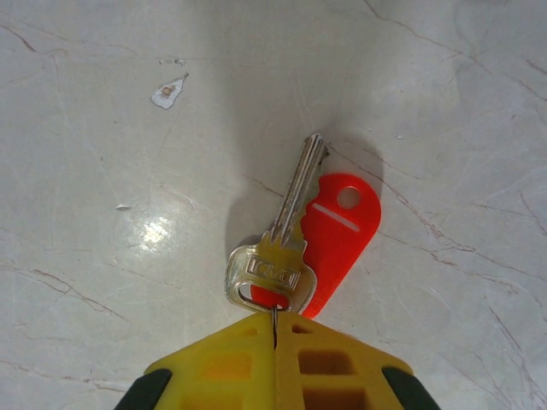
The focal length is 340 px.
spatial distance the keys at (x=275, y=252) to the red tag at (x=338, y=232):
2cm
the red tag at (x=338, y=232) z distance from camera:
9cm
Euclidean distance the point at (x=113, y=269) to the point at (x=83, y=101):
5cm
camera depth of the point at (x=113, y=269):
10cm
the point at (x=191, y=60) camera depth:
8cm
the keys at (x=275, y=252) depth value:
9cm
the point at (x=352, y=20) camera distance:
8cm
